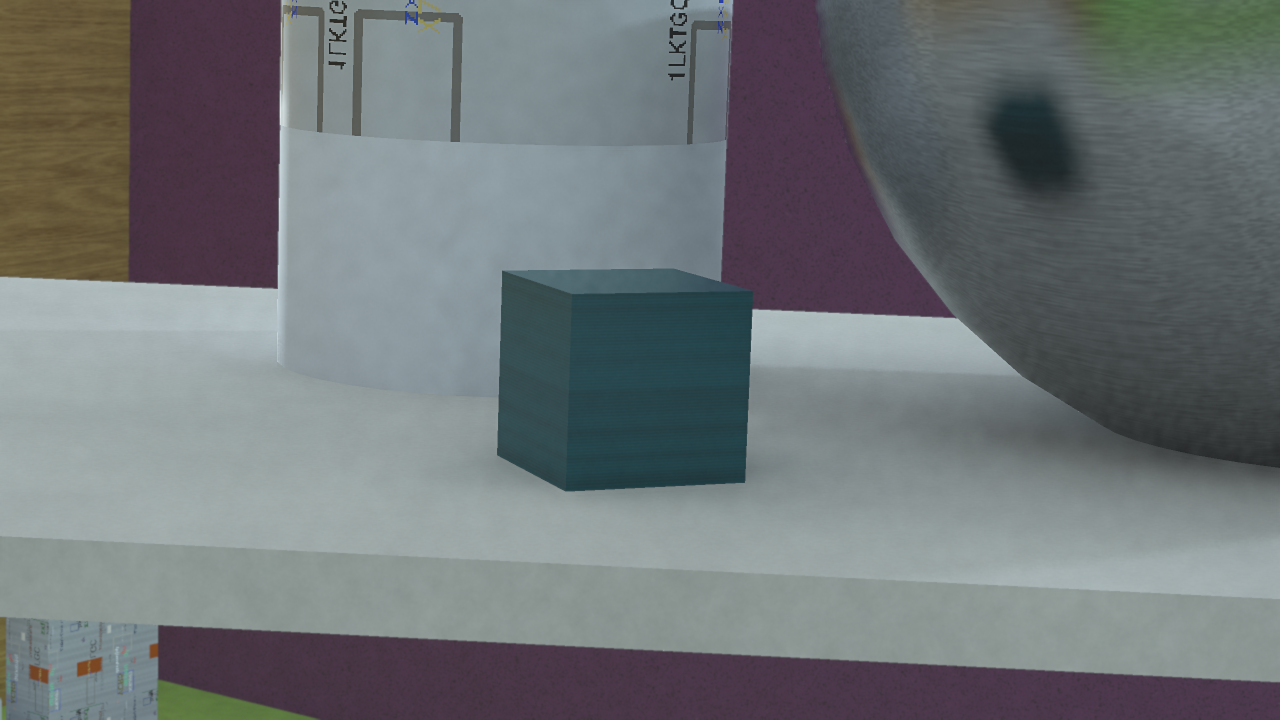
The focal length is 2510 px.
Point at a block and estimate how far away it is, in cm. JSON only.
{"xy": [624, 377], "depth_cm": 32.5}
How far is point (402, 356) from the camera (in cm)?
39.8
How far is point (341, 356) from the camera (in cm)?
40.4
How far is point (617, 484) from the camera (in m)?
0.327
